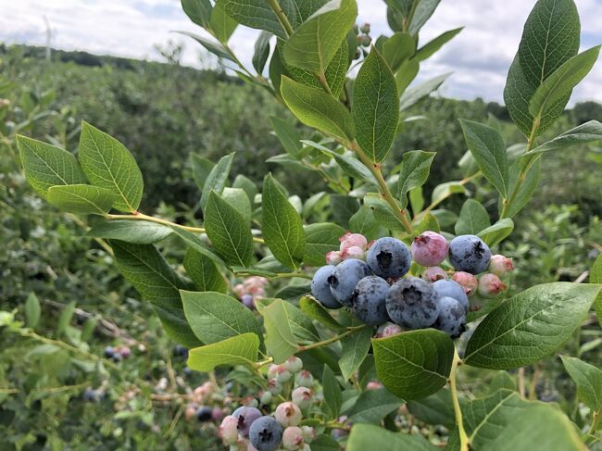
camera to the ripe blue blueberry at column 412, row 303 distance pls
(Unit: cm) Return JSON.

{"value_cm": 19}

I'm curious how wide the unripe pink blueberry at column 429, row 248 is. (Unit: cm) Return JSON.

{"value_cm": 1}

Find the real distance, not the image one, between the cluster of blueberries at column 409, row 292 and the green leaf at column 375, row 106. (Unit: cm) Return JSON.

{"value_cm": 6}

The cluster of blueberries at column 409, row 292: how long in cm? Return JSON.

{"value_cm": 6}

